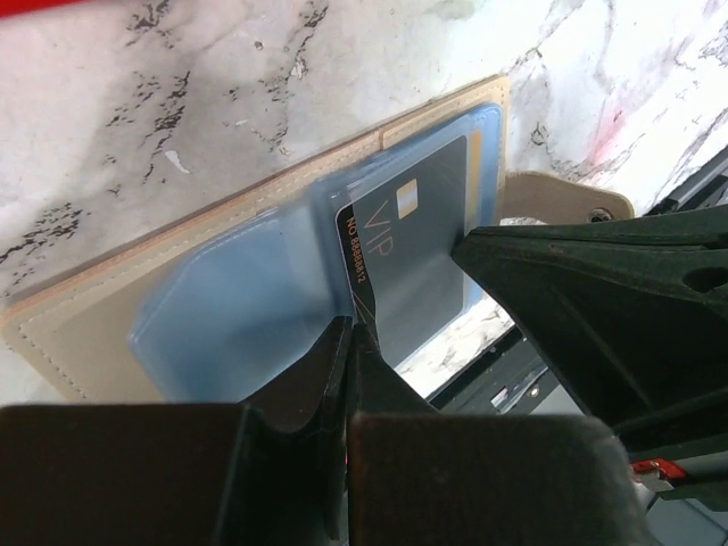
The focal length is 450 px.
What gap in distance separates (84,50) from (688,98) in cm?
32.4

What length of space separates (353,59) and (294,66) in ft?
0.057

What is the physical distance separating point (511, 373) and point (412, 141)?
0.228m

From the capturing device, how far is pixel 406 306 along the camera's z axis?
167mm

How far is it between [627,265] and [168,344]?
0.408 feet

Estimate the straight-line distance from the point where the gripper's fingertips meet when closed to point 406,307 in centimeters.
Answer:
2.9

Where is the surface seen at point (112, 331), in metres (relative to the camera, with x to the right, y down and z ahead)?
(-0.061, 0.013, 0.106)

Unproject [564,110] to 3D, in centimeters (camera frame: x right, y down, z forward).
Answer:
(8.5, -7.2, 19.0)

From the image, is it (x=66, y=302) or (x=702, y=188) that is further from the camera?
(x=702, y=188)

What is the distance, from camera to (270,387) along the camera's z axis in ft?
0.295

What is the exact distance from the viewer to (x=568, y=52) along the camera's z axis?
0.561 feet

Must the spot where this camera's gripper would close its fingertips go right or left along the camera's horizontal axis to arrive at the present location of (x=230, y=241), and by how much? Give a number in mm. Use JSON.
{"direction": "left", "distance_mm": 29}

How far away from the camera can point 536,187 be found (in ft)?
0.581

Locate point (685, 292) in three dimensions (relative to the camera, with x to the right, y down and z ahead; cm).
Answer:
(7.7, 0.3, 10.7)

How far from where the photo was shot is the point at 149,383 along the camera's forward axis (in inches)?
4.69

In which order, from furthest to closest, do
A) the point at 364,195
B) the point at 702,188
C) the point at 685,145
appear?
the point at 702,188
the point at 685,145
the point at 364,195

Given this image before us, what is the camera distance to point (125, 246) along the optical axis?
101mm

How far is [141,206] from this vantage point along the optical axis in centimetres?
9.8

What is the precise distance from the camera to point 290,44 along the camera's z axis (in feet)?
0.334

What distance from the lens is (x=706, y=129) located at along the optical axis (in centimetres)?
32.5

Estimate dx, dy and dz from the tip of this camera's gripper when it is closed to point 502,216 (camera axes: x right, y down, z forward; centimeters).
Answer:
(6.4, -4.5, 4.2)

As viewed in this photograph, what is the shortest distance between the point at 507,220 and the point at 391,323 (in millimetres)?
81

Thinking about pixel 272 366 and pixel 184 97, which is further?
pixel 272 366

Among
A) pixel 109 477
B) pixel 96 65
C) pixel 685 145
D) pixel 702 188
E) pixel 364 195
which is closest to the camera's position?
pixel 109 477

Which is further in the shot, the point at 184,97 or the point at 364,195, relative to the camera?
the point at 364,195

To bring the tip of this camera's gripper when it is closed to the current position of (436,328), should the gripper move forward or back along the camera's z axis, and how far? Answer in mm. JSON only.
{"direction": "forward", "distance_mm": 39}
